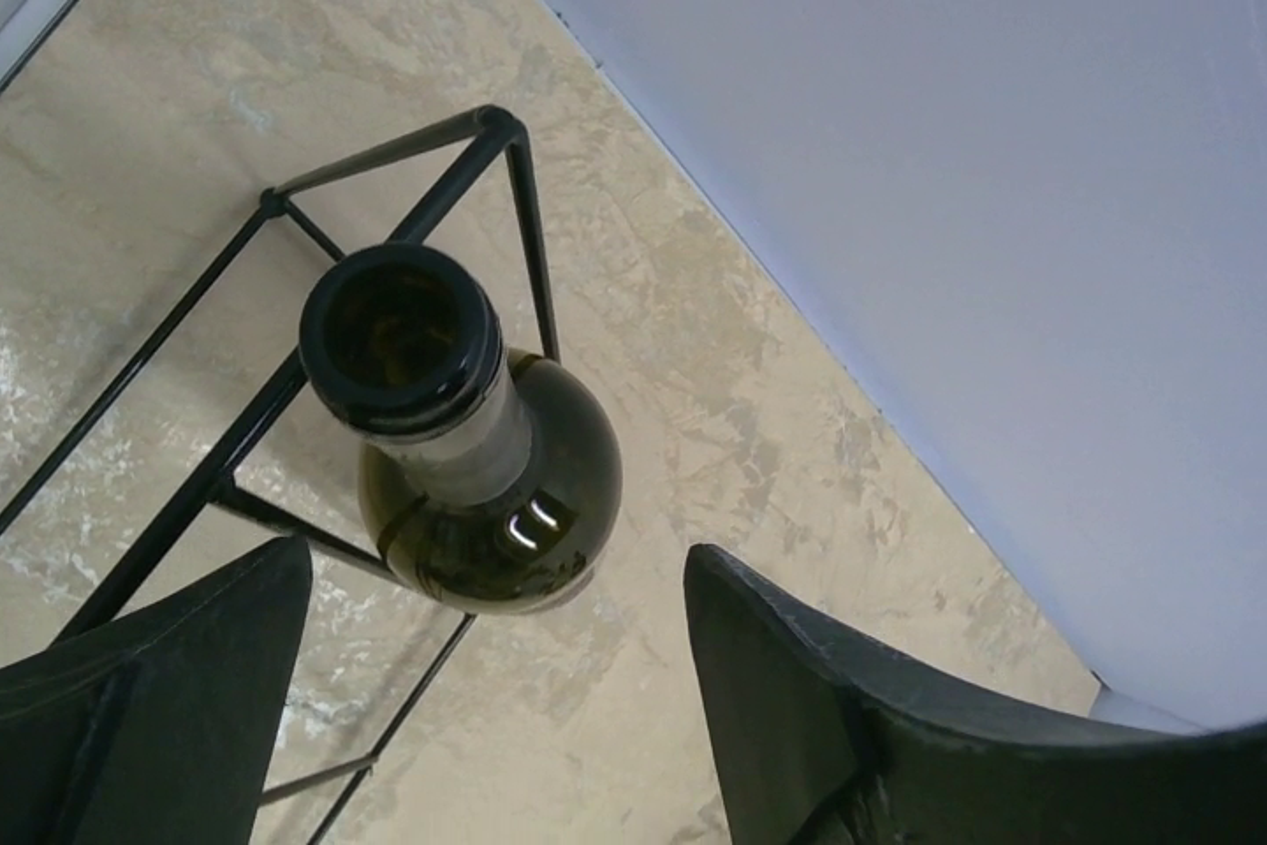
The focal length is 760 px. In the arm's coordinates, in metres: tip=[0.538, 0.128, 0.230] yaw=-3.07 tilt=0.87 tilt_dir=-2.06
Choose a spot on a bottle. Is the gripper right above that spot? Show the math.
Bottle: pixel (465, 550)
Spot straight below the gripper: (431, 517)
Error right in the picture: about 0.008 m
Error up in the picture: about -0.009 m
Picture right, in the arm's axes = (cos(yaw), sin(yaw)) = (cos(-3.07), sin(-3.07)) = (-0.997, -0.072)
Picture up, in the arm's axes = (-sin(yaw), cos(yaw)) = (0.072, -0.997)
Move = error right * picture right + error up * picture up = 0.008 * (-0.997, -0.072) + (-0.009) * (0.072, -0.997) = (-0.009, 0.008) m
New position = tip + move = (0.538, 0.128) + (-0.009, 0.008) = (0.529, 0.136) m
Length of the move = sqrt((-0.009)^2 + 0.008^2) = 0.012 m
Lined up (within 0.02 m)? 0.012 < 0.02, so yes
